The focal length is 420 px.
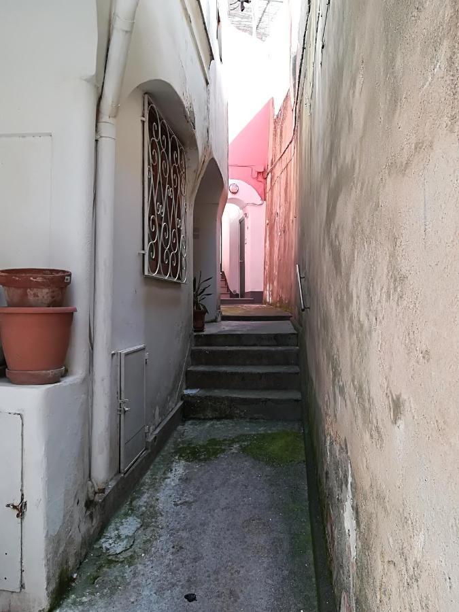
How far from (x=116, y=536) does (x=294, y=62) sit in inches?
237

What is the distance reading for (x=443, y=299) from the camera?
0.57 metres

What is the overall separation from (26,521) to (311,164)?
272 cm

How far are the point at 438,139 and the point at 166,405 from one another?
2949 mm

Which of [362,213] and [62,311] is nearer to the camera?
[362,213]

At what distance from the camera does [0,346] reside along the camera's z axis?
1.76m

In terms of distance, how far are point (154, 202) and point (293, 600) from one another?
231 cm

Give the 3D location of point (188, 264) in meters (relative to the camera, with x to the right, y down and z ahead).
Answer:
(-0.40, -0.40, 4.04)

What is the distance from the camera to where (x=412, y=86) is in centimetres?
70

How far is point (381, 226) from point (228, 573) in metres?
1.56

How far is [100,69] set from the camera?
1854 millimetres

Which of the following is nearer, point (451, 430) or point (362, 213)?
point (451, 430)

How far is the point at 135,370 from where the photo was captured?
8.04 ft

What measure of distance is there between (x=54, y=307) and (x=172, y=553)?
3.92ft

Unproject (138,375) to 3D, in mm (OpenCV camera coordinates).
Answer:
(-543, 415, 2504)

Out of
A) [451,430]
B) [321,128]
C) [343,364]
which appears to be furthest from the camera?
[321,128]

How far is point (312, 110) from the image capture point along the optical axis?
307 centimetres

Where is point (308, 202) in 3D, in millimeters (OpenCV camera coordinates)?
(622, -818, 3312)

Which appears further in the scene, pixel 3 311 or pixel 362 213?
pixel 3 311

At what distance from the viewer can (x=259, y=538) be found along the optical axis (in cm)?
198

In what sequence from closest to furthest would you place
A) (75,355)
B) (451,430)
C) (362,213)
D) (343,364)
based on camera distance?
1. (451,430)
2. (362,213)
3. (343,364)
4. (75,355)

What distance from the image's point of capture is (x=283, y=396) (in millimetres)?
3627

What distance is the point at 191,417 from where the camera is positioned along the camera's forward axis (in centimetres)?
365
